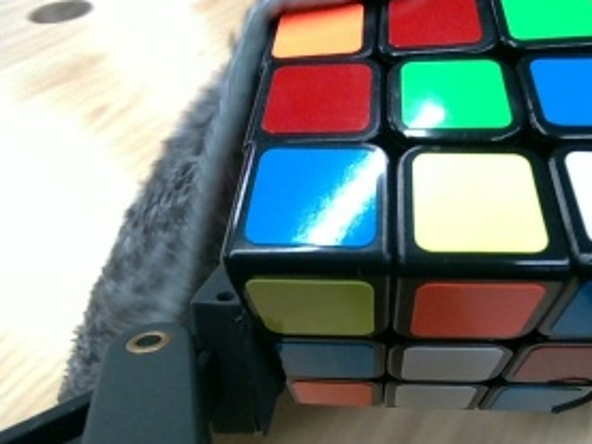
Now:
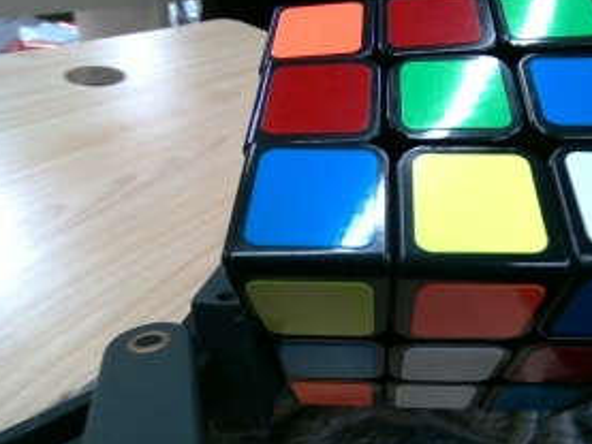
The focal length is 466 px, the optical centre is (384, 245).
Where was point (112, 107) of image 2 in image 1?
[79, 41]
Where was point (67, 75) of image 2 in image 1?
[31, 16]
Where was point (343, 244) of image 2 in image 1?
moved
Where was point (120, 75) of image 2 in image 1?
[88, 6]
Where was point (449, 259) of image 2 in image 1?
moved
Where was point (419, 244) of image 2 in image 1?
moved
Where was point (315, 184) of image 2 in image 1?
moved
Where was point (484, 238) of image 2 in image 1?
moved
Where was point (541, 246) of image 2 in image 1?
moved
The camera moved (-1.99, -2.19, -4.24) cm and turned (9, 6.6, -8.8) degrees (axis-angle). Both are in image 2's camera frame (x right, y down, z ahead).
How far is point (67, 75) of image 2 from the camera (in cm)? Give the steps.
Same point in image 1: (31, 16)
Lens distortion: small
With the camera's turn undone = (31, 16) rotated by (-9, -6.6, 8.8) degrees = (6, 30)
Disparity in x = 6 − 67 = -61 px
Pixels from centre = 6 − 384 = -378 px
Depth = (focal length × move right − pixels from centre × move ahead) / disparity = (466 × (-1.99) − (-378) × (-4.24)) / (-61) = (-927.34 − 1602.72) / (-61) = -2530.06 / (-61) = 41.5 cm
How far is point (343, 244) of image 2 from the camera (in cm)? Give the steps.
Same point in image 1: it moved, so can't triangulate
Depth ≈ 5.6 cm
